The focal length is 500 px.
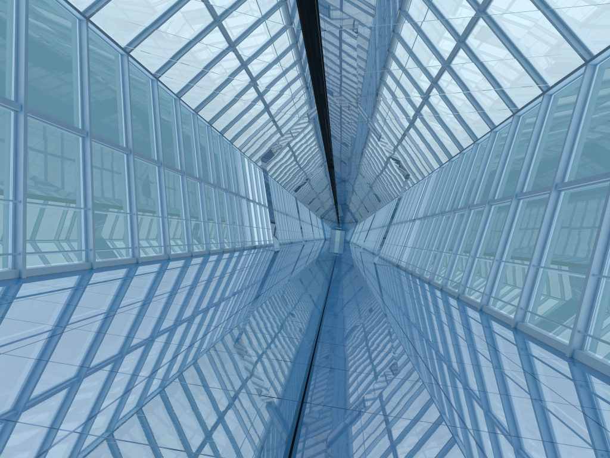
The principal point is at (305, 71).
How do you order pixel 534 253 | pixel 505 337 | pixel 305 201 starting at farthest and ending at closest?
pixel 305 201 > pixel 534 253 > pixel 505 337

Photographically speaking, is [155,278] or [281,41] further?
[155,278]

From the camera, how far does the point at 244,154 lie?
83.8ft

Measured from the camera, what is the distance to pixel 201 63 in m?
10.4

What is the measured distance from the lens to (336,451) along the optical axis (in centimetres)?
250

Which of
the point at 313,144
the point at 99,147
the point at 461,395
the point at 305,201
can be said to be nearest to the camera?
the point at 461,395

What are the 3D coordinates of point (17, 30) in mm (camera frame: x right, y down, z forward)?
(-4391, -625, 7706)

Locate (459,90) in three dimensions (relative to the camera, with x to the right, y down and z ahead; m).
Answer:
(3.13, 0.39, 10.20)

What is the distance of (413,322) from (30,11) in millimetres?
45676

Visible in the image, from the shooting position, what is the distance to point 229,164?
36668 millimetres

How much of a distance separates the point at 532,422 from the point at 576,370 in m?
2.40

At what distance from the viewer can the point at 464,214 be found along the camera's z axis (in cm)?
1397

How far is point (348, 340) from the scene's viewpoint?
5240 millimetres

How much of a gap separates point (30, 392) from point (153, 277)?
5.98 m

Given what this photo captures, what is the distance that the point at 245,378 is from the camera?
137 inches

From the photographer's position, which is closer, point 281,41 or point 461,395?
point 461,395

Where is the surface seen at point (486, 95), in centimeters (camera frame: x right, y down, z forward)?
(384, 50, 1069)

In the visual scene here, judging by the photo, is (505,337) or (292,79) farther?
(292,79)

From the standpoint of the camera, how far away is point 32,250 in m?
33.2

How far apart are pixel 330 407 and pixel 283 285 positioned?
6.69 m

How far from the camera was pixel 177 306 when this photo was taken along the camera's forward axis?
5953mm

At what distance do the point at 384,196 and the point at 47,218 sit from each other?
23.4 meters

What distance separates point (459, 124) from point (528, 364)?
8.65 m
